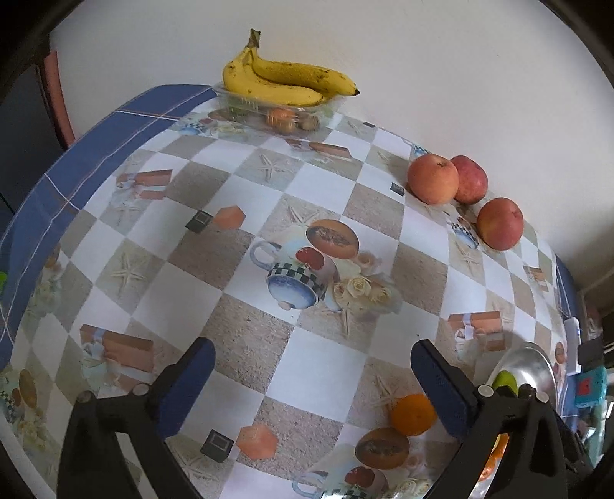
Farther one, the surface at (238, 447) or the surface at (133, 120)?
=> The surface at (133, 120).
dist the surface at (238, 447) to the surface at (163, 244)? Round it.
=> Approximately 19 cm.
How do the surface at (403, 387) and the surface at (397, 183) compare, which is closer to the camera?
=> The surface at (403, 387).
the depth at the surface at (163, 244)? Round it.
=> Approximately 20 cm.
From the camera, how far is the surface at (122, 321)? Round it.
=> Approximately 16 cm.
Is the separation between the surface at (412, 86) and the camera under 50 cm? Return a boolean.
=> True
